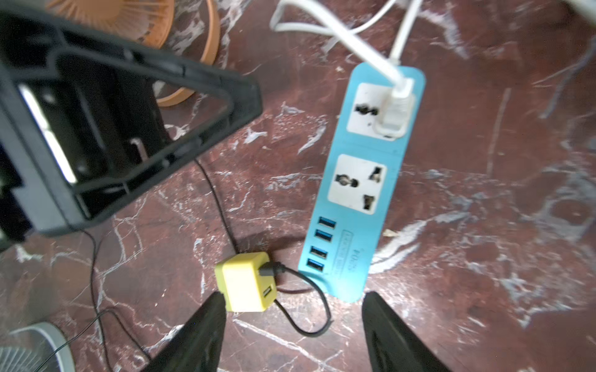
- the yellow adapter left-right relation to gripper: left
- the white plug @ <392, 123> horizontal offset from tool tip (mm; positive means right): 63
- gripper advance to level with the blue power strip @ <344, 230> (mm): 59
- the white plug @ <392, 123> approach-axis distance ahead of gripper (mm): 76
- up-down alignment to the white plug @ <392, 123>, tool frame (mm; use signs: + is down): -60
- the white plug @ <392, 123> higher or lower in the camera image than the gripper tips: higher
